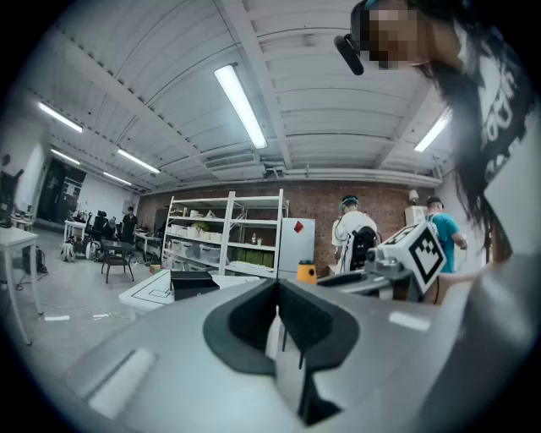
farther one between the spot at pixel [211, 224] and the spot at pixel [181, 276]: the spot at pixel [211, 224]
the spot at pixel [272, 249] vs the spot at pixel [196, 171] nearer: the spot at pixel [272, 249]
deeper of the spot at pixel [207, 156] and the spot at pixel [190, 167]: the spot at pixel [190, 167]
viewer distance to the spot at pixel [369, 198]: 238 cm
